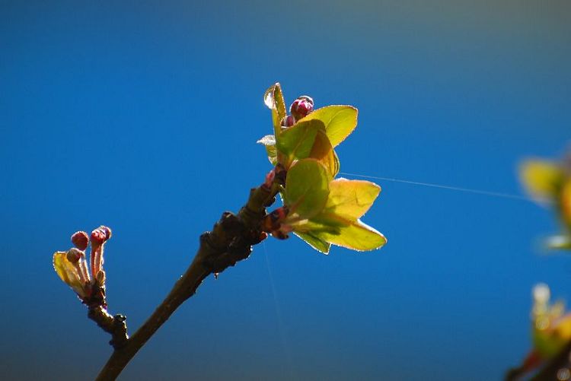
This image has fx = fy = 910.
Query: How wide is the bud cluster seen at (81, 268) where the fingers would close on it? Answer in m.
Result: 0.014 m
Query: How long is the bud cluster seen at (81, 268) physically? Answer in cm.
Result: 2.0 cm
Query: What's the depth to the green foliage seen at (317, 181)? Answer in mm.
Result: 232 mm
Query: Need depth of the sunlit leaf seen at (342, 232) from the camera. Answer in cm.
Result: 24.5 cm
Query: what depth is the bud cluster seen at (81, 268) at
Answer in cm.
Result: 25.9 cm
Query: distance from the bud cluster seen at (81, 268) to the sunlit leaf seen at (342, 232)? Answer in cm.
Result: 7.6 cm
